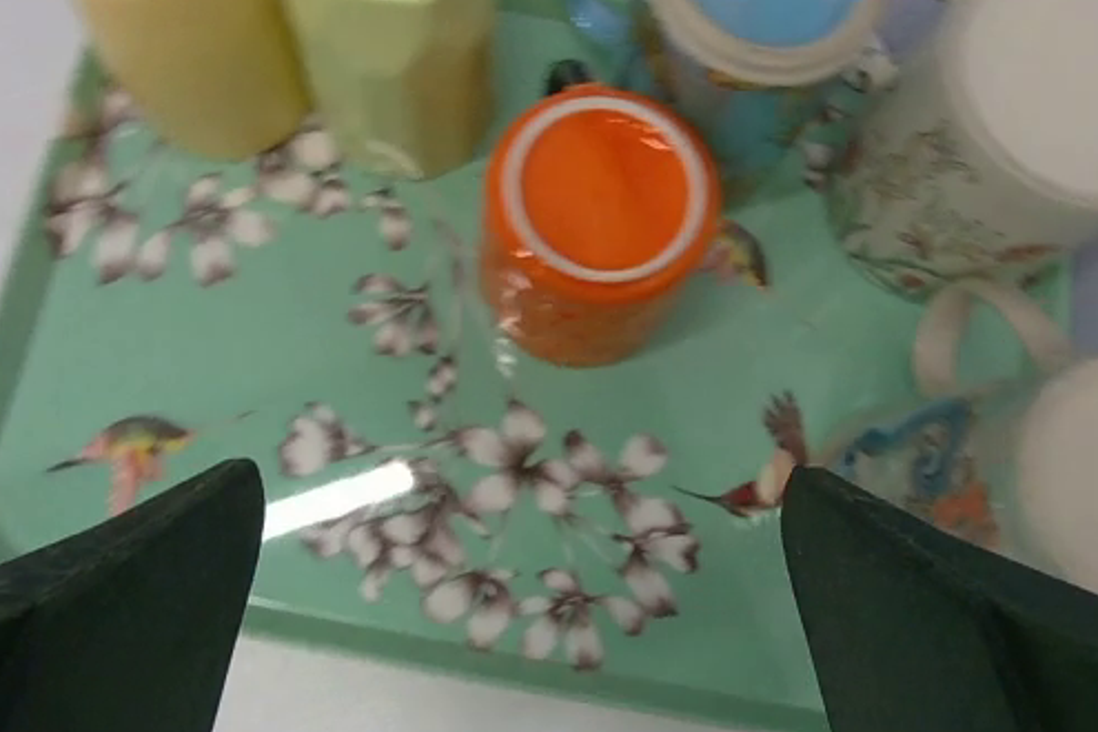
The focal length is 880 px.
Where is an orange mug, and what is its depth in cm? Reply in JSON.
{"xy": [600, 185], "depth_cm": 30.3}
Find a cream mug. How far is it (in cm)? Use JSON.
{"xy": [1054, 109], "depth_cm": 29.4}
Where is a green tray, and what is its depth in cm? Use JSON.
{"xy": [265, 309], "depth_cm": 37.2}
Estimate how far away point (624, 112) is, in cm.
30.9
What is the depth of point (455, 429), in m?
0.37
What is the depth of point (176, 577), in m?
0.11
